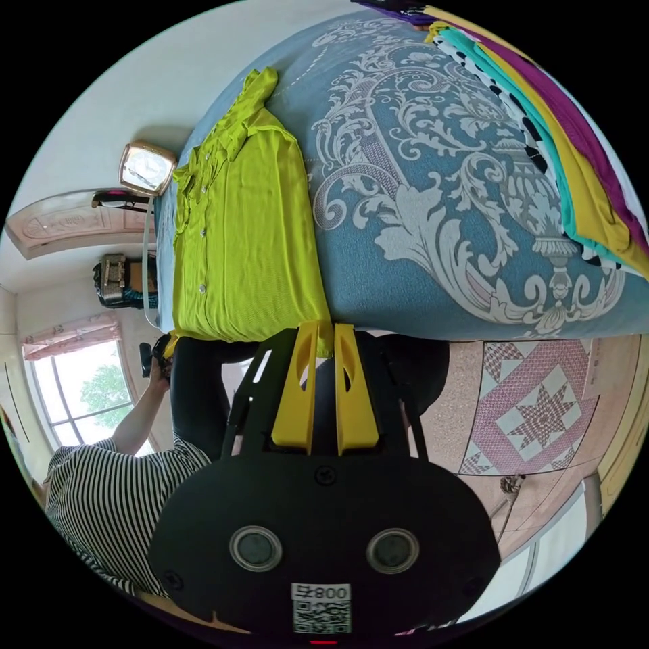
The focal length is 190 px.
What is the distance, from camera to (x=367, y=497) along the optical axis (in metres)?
0.04

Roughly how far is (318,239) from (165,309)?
1039 mm

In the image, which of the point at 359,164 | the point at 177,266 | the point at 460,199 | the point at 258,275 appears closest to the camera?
the point at 460,199

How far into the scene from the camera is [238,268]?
0.28 m

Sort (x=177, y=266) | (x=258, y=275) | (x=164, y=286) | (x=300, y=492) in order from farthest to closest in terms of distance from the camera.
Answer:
(x=164, y=286), (x=177, y=266), (x=258, y=275), (x=300, y=492)

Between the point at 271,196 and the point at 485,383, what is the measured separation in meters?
0.83

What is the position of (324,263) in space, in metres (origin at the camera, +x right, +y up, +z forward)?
(-0.002, 0.067, 0.188)

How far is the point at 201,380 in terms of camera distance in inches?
19.59

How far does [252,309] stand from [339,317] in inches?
5.80

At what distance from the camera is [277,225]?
0.22 m

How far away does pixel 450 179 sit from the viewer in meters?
0.11

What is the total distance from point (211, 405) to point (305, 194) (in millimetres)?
572

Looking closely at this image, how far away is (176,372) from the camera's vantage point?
0.48m

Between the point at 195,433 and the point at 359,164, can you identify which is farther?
the point at 195,433

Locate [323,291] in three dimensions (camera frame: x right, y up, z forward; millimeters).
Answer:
(-3, 38, 191)

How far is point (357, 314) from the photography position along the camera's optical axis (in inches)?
7.09

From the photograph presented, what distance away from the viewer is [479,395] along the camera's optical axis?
1.805 feet

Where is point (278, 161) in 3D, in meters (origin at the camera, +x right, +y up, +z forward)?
(-0.066, 0.226, 0.191)

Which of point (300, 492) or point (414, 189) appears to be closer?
point (300, 492)

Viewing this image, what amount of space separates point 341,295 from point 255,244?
0.17 meters

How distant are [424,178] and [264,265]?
8.41 inches

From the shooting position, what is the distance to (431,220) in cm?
12.2

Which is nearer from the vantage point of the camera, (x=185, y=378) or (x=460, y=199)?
(x=460, y=199)
